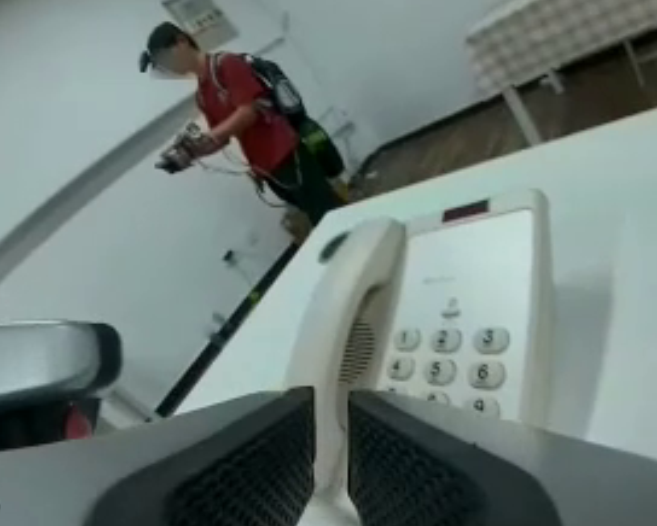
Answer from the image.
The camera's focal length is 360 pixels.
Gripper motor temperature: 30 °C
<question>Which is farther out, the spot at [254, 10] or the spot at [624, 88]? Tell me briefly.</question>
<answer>The spot at [254, 10], by depth.</answer>
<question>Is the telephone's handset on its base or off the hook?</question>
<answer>The handset is resting on its base.</answer>
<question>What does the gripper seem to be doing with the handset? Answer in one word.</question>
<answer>Grasping</answer>
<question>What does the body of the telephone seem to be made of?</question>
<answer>Hard plastic</answer>
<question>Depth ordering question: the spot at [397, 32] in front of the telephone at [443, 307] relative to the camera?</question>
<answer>no</answer>
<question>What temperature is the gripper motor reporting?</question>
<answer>The gripper motor is reporting 30 °C.</answer>
